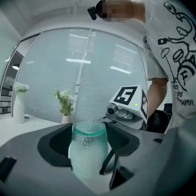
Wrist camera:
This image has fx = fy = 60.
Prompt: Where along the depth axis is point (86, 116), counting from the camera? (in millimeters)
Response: 597 mm.

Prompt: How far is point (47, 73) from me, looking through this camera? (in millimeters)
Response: Depth: 514 mm.

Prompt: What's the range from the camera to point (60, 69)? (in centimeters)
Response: About 56.0 cm from the camera.

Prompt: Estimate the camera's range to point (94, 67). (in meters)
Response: Close to 0.660 m.

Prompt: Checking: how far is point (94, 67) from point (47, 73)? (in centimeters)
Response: I'd say 60.3 cm.

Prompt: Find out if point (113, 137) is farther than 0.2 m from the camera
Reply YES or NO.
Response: NO.

